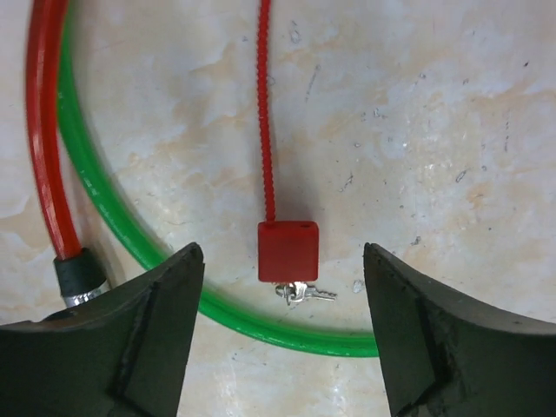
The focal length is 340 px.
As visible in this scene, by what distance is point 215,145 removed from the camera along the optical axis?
0.611ft

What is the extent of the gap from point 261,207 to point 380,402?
0.523ft

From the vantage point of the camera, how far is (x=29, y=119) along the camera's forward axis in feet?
0.542

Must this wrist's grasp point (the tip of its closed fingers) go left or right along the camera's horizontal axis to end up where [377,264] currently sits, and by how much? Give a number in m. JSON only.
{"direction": "right", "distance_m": 0.034}

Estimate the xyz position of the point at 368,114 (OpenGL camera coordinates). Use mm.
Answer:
(45, 50, -177)

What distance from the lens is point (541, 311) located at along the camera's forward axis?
20.5 centimetres

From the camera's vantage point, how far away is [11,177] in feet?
0.648

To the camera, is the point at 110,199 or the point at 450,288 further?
the point at 110,199

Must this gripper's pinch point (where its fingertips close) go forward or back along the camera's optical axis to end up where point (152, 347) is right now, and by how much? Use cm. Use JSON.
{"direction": "back", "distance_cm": 5.7}

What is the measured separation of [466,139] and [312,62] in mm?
91

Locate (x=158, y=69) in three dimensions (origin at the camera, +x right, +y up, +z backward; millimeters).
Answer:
(-65, 73, -176)

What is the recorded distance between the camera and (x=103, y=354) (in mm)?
68

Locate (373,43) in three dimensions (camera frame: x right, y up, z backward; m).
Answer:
(0.045, 0.082, -0.168)

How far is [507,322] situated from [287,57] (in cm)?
15.0

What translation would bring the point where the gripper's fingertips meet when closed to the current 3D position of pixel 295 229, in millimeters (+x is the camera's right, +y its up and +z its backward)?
(6, 8, -31)

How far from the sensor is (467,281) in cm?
20.2

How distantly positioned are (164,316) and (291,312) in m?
0.124

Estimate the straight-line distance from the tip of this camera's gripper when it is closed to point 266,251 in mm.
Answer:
34

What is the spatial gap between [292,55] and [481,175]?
4.72 inches

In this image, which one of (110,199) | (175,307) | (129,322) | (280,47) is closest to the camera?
(129,322)

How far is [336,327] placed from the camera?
21.5 cm

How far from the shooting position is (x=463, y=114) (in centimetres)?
17.5

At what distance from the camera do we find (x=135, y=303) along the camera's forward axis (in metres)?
0.085

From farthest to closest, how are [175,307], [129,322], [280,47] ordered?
[280,47]
[175,307]
[129,322]

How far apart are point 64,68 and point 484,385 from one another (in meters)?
0.217

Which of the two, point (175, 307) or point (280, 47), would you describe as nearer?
point (175, 307)
